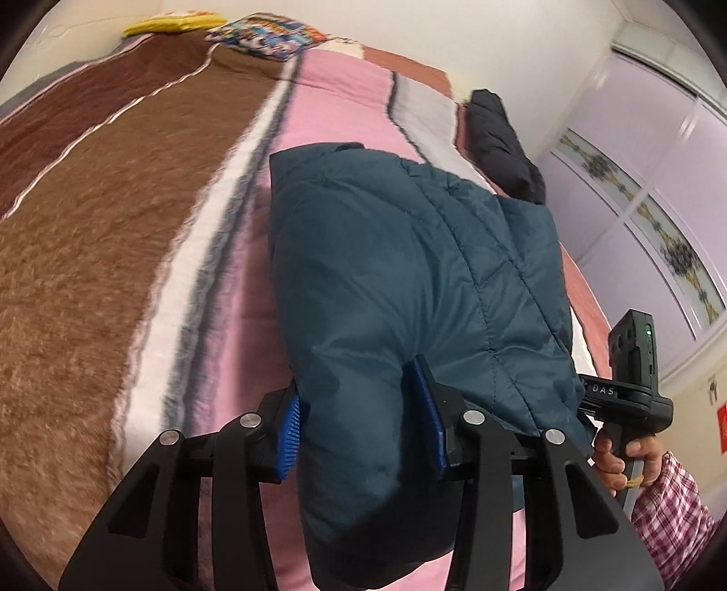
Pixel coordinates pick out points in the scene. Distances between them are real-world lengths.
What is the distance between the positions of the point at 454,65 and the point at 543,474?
177.7cm

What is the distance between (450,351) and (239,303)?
0.165m

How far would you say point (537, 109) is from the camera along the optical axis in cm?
129.3

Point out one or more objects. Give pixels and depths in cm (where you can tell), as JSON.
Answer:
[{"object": "striped bed blanket", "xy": [113, 227]}, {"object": "lilac wardrobe", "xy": [636, 181]}, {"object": "teal quilted puffer jacket", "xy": [409, 272]}, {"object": "patterned pillow", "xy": [268, 33]}, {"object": "dark garment", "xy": [500, 145], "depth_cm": 89.8}]

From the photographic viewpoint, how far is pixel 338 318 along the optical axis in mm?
108

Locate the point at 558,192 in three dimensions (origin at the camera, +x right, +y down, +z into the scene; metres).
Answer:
(1.362, -0.720, 1.466)

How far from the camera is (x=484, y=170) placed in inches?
36.81

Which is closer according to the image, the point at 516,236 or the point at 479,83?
the point at 516,236

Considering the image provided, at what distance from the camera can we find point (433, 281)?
134 mm

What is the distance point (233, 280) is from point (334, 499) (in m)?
0.192

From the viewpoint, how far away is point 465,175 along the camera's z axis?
2.466 ft

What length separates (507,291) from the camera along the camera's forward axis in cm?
14.2

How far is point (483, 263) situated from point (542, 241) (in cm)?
6.5

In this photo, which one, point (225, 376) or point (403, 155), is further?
point (403, 155)

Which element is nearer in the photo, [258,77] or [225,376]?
[225,376]

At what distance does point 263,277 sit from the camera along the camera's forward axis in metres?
0.236

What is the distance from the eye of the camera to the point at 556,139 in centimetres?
143.2

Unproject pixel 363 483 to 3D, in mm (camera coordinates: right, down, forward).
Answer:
(1, 64, 81)
